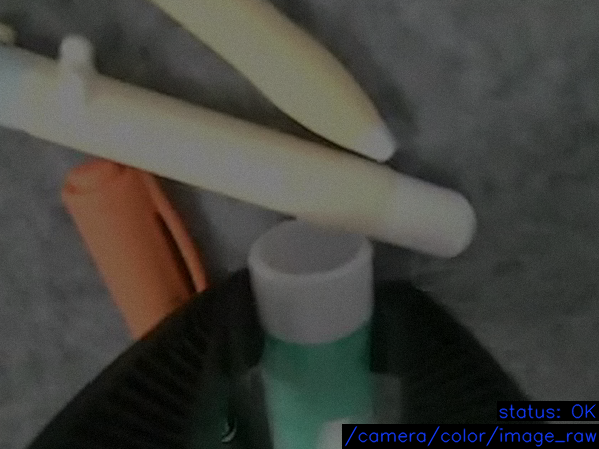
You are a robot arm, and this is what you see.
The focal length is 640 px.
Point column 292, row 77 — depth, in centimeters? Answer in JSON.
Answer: {"value_cm": 9.7}
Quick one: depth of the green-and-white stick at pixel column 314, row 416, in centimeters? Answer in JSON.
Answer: {"value_cm": 11.9}
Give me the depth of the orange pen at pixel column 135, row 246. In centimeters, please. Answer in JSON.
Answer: {"value_cm": 11.6}
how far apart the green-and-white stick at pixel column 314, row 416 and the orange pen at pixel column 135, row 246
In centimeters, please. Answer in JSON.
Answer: {"value_cm": 4.4}
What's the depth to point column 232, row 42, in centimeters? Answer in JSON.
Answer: {"value_cm": 9.6}
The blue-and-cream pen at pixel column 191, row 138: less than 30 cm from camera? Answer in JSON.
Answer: {"value": true}
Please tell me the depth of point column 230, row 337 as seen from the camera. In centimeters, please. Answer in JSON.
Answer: {"value_cm": 11.0}
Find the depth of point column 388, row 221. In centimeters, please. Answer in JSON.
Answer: {"value_cm": 10.9}
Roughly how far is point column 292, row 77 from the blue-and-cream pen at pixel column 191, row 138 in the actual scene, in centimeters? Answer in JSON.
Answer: {"value_cm": 2.0}
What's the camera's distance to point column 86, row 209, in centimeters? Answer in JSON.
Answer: {"value_cm": 11.2}
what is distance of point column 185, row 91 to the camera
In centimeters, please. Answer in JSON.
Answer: {"value_cm": 11.1}
